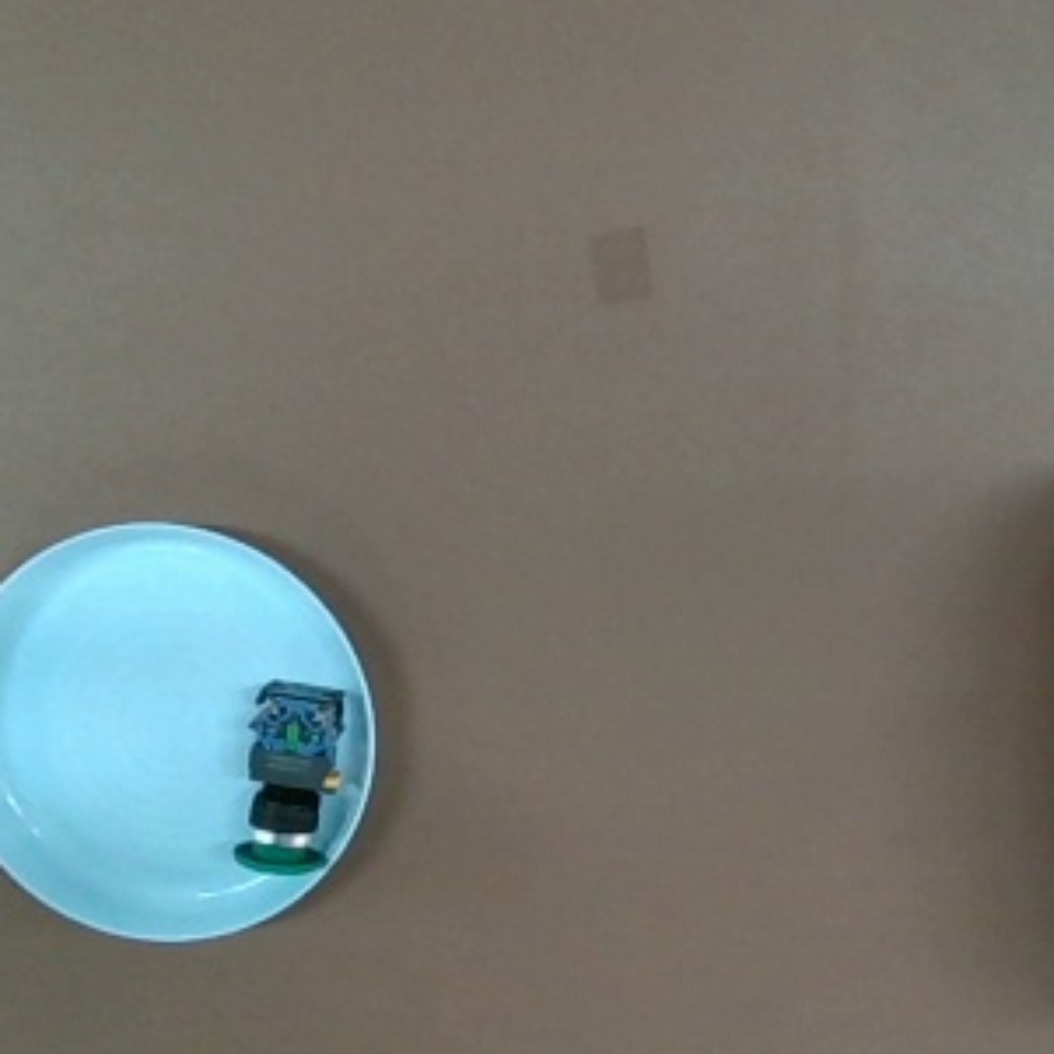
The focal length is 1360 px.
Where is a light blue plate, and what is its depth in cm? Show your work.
Pixel: (113, 670)
Edges: (14, 878), (306, 586)
Apparent span = sqrt((306 - 14)**2 + (878 - 586)**2) = 413 px
Physical span ~ 18.2 cm
Depth = focal length * physical span / apparent span = 1360 * 18.2 / 413 = 59.9 cm
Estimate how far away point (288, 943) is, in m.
0.616
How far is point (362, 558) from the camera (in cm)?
59.2
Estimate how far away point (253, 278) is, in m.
0.575
